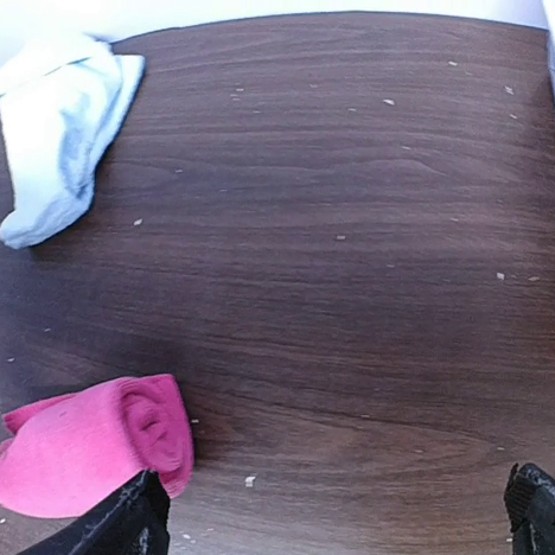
Input: After a pan to centre the pink towel at column 77, row 447 that stops halfway, on which side of centre does the pink towel at column 77, row 447 remain, left or right?
Options: right | left
Output: left
Input: One statement says the pink towel at column 77, row 447 is right of the image centre; another says it is left. Which should be rejected, the second or the first?
Options: the first | the second
Output: the first
